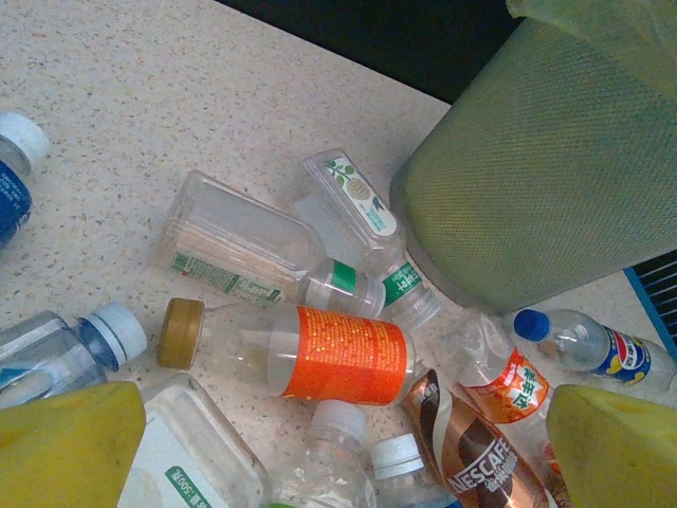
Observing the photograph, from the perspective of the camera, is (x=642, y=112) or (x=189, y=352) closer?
(x=189, y=352)

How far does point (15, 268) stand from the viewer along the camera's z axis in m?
0.233

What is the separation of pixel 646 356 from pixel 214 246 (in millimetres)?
479

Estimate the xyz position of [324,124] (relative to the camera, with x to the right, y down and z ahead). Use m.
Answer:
(-0.016, -0.143, 0.456)

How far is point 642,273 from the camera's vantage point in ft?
2.407

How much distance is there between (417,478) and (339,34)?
51.3 cm

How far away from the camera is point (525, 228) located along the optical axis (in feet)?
1.088

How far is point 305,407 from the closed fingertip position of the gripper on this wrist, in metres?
0.203

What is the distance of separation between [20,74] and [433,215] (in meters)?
0.346

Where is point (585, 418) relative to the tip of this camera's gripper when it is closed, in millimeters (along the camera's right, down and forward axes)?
(47, -2, -13)

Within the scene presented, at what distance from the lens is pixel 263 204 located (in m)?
0.280

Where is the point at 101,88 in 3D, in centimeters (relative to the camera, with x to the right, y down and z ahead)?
(-18.9, -13.1, 32.4)

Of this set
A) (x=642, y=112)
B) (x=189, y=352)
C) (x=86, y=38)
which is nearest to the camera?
(x=189, y=352)

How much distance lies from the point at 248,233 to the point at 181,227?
0.131 feet

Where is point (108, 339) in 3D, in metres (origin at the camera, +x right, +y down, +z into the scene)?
(-0.113, 0.042, 0.201)

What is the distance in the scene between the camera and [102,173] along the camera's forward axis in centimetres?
28.9

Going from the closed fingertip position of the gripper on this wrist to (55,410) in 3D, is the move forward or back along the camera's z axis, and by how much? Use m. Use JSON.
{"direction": "back", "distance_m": 0.018}

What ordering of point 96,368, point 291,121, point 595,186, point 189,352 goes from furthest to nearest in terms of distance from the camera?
point 291,121 → point 595,186 → point 189,352 → point 96,368

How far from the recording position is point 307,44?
522 mm

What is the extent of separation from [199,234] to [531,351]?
377 mm

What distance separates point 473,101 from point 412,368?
9.37 inches

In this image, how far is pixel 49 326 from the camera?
0.605ft

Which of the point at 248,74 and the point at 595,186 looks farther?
the point at 248,74

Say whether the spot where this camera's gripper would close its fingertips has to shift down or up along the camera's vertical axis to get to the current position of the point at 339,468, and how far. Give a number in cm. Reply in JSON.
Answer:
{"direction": "down", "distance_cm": 8.3}

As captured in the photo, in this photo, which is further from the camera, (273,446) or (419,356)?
(419,356)

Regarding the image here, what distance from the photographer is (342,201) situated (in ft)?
1.062

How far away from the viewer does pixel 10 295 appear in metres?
0.225
